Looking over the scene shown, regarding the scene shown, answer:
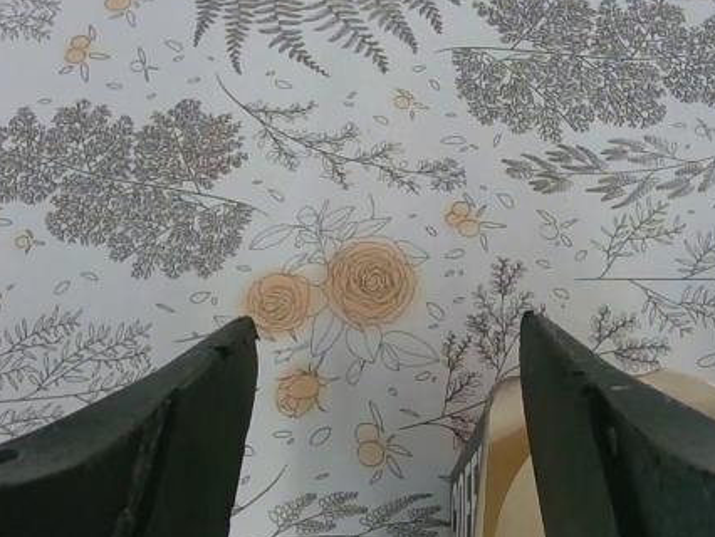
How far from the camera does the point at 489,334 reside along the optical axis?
0.280 m

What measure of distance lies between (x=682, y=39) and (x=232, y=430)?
31.6 centimetres

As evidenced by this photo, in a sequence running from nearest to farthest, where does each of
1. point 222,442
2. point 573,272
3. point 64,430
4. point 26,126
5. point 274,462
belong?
point 64,430
point 222,442
point 274,462
point 573,272
point 26,126

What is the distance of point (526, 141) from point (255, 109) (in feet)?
0.429

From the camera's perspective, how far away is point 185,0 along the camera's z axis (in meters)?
0.339

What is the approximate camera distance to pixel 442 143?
310mm

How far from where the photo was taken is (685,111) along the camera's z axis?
315mm

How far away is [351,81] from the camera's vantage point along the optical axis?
12.69 inches

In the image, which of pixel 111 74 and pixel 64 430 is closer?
pixel 64 430

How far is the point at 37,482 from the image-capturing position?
6.4 centimetres

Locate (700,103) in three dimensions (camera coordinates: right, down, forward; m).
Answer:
(0.172, -0.083, 0.316)

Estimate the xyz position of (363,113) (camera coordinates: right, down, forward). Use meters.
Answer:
(0.003, -0.075, 0.316)

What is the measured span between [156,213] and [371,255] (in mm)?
99

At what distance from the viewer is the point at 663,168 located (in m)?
0.305

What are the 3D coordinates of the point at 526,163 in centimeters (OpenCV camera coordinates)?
(8.0, -5.0, 30.6)

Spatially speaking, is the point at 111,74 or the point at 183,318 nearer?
the point at 183,318

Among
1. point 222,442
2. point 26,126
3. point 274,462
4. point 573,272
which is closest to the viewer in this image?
point 222,442

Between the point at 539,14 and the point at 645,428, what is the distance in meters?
0.300

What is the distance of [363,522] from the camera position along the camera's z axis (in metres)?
0.257

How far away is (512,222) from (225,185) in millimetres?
132

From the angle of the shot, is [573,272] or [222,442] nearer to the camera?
[222,442]

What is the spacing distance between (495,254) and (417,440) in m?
0.088

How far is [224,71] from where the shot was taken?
0.325 m
